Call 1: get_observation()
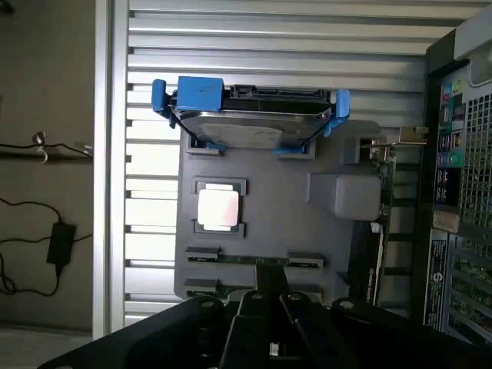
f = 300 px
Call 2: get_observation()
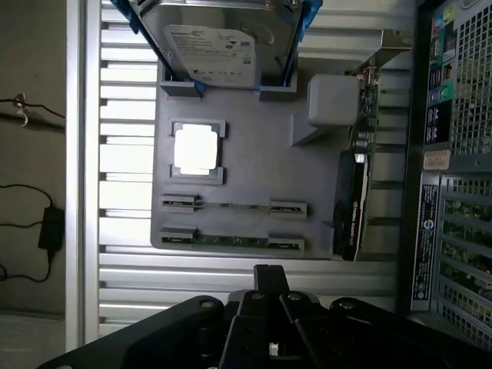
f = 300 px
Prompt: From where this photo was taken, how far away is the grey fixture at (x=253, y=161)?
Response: Approximately 31.5 cm.

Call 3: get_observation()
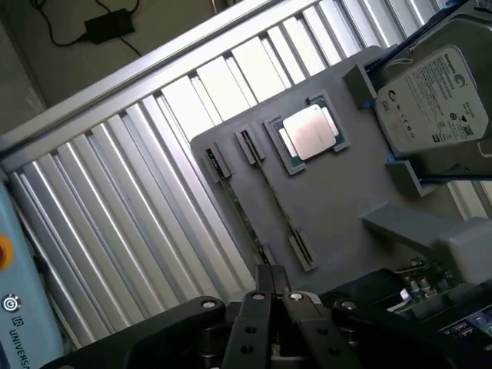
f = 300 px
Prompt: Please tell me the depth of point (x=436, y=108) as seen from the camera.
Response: I'd estimate 20.7 cm.

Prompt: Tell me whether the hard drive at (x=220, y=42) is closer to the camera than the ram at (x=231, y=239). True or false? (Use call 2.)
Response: True.

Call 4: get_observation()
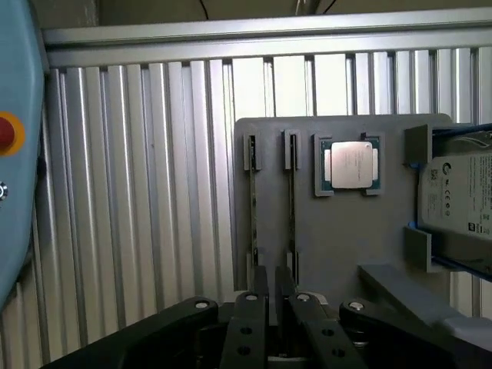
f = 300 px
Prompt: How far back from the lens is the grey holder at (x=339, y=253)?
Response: 29.2 cm from the camera.

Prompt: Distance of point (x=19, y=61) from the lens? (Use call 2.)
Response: About 117.7 cm.

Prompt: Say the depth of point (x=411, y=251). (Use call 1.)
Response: Approximately 34.1 cm.

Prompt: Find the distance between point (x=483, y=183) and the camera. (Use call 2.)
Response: Maybe 24.9 cm.

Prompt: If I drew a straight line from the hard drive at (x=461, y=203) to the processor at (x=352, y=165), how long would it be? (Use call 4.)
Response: Around 8.9 cm.

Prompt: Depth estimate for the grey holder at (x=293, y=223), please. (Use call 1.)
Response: Looks like 33.3 cm.

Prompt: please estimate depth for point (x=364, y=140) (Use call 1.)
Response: About 31.5 cm from the camera.

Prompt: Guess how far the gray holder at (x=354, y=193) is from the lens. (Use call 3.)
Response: Maybe 29.5 cm.

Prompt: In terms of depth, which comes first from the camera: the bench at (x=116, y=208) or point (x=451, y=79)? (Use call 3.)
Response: I'd say point (x=451, y=79).

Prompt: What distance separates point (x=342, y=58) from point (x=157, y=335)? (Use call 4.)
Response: I get 29.1 cm.

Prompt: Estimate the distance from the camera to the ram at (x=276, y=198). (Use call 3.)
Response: Estimated at 29.2 cm.

